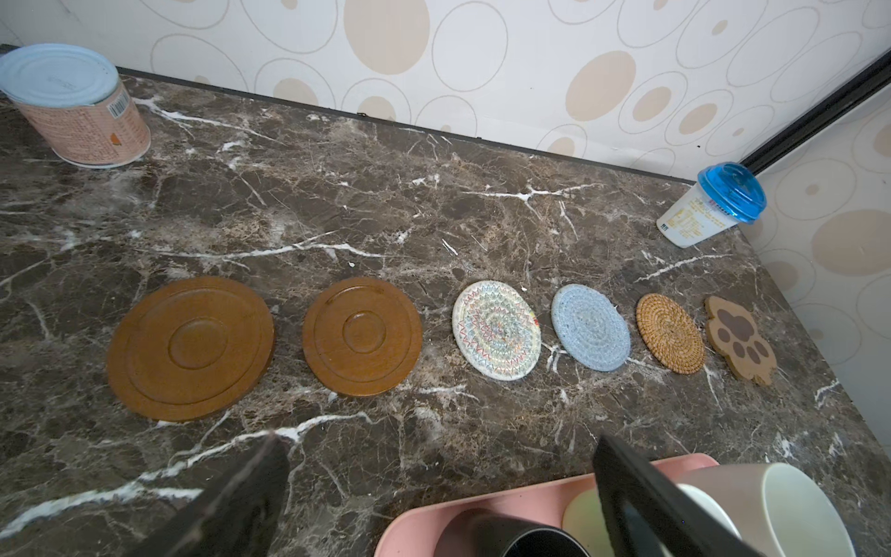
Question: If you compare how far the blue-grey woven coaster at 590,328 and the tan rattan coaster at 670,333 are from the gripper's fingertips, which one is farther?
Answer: tan rattan coaster

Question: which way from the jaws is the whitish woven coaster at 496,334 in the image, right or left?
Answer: right

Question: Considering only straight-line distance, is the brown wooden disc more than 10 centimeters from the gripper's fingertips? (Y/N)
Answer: Y

